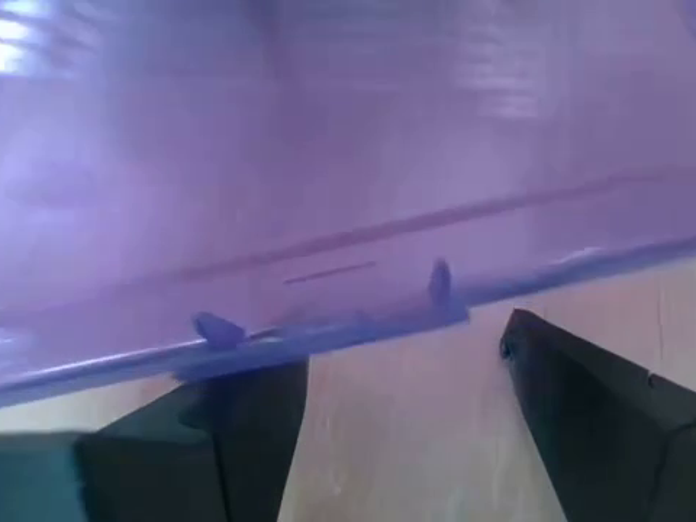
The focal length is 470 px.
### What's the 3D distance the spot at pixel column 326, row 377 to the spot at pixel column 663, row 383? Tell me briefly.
Around 7.0 cm.

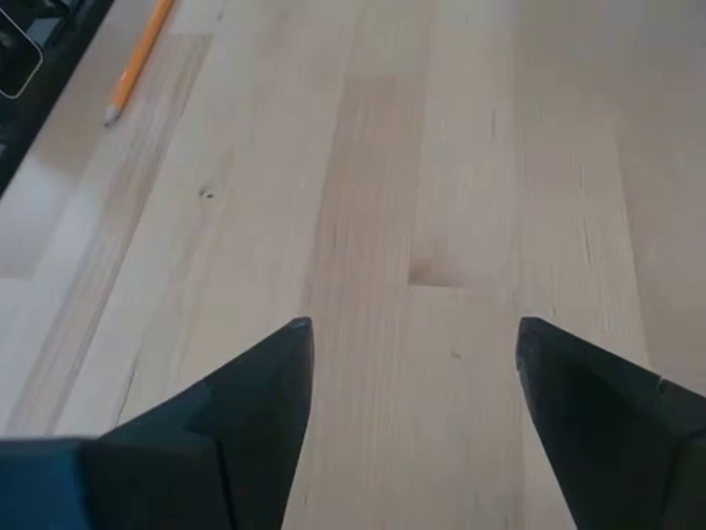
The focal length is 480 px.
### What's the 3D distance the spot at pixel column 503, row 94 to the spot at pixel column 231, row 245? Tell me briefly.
Around 15.9 cm.

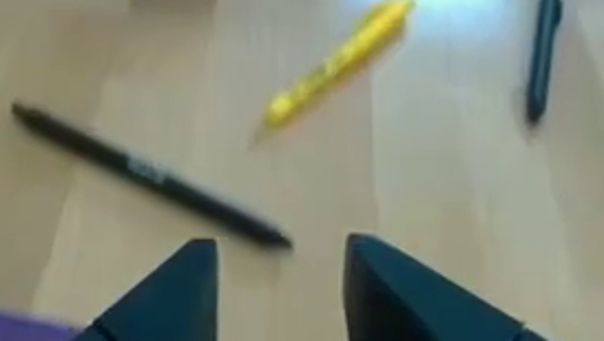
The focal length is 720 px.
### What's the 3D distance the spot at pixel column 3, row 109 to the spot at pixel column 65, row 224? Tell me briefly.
Around 7.7 cm.

